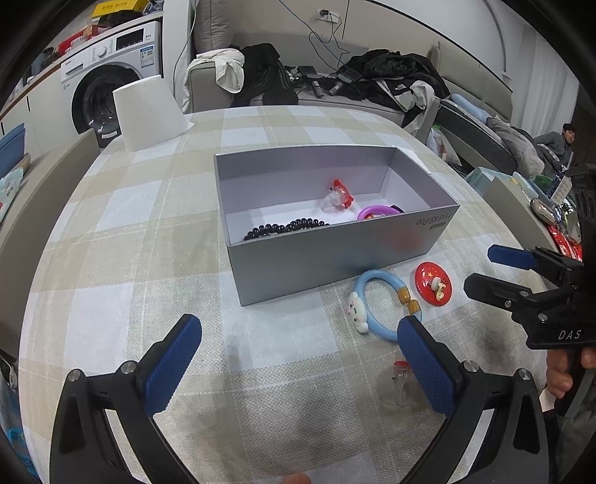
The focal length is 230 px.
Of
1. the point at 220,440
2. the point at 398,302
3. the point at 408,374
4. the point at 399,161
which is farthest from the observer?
the point at 399,161

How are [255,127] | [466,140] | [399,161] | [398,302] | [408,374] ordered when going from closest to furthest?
[408,374], [398,302], [399,161], [255,127], [466,140]

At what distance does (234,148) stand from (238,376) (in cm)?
28.8

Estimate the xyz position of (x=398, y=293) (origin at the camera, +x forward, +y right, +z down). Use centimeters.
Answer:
(16.6, 7.8, 3.1)

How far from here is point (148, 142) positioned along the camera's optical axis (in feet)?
0.95

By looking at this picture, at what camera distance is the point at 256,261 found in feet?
0.39

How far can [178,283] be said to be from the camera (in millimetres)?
155

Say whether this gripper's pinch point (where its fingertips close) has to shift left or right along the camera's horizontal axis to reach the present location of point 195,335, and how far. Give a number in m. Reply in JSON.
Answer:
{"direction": "left", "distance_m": 0.050}

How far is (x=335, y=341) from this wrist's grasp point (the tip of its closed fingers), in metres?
0.04

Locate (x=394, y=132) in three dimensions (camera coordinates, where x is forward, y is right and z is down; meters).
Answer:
(0.429, 0.216, -0.272)

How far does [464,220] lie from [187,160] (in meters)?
0.39

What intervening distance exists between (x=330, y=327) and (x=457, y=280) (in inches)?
5.59

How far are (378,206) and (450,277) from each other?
0.331 feet

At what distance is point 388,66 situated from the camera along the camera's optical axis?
34.69 inches

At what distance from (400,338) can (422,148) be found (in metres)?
0.45

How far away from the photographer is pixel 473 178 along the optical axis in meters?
0.71

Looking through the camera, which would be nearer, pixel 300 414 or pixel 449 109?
pixel 300 414

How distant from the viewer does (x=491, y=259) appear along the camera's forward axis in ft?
0.57

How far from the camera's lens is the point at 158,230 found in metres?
0.18

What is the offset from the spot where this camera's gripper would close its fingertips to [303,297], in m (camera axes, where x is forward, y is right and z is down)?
(0.030, 0.005, -0.004)

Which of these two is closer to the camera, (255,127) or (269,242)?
(269,242)

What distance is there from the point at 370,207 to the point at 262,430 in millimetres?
200

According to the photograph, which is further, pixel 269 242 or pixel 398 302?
pixel 398 302

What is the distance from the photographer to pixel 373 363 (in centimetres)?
13.4

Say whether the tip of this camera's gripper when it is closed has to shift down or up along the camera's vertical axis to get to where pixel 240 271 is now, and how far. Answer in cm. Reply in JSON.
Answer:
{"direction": "up", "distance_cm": 2.5}

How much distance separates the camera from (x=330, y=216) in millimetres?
216

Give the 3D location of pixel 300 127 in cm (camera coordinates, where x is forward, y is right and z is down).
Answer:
(36.5, 0.6, -22.5)
